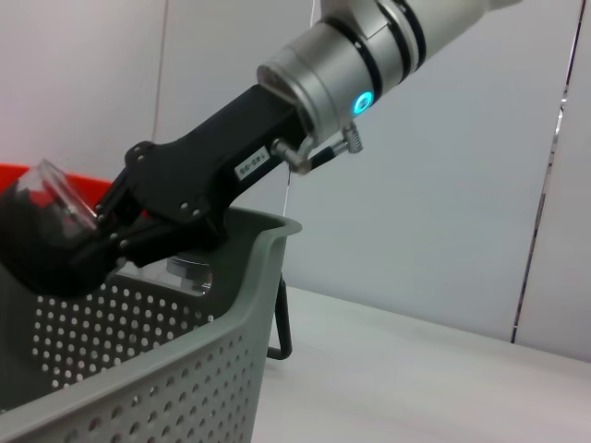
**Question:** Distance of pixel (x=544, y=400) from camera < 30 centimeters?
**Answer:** No.

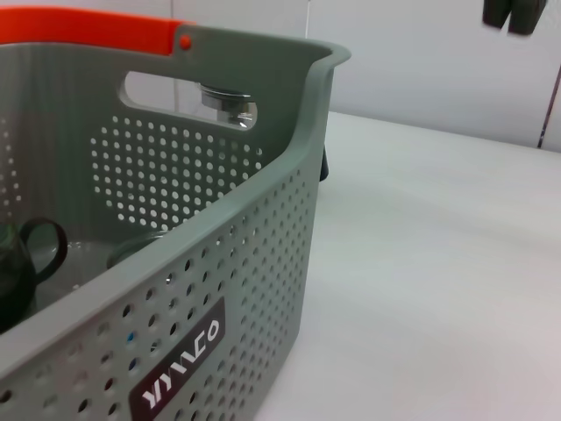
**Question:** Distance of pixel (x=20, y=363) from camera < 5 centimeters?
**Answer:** No.

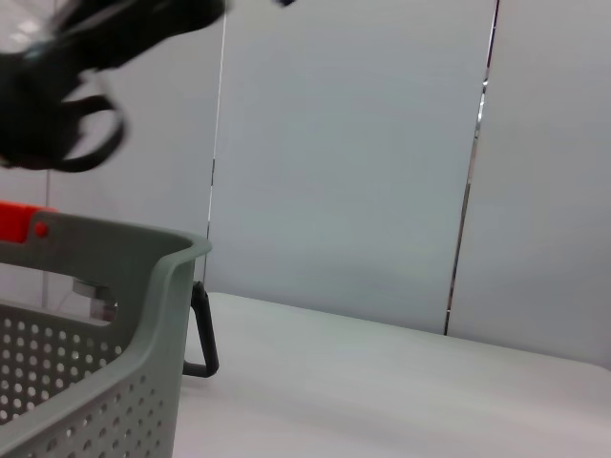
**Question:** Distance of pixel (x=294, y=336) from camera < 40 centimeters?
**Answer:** No.

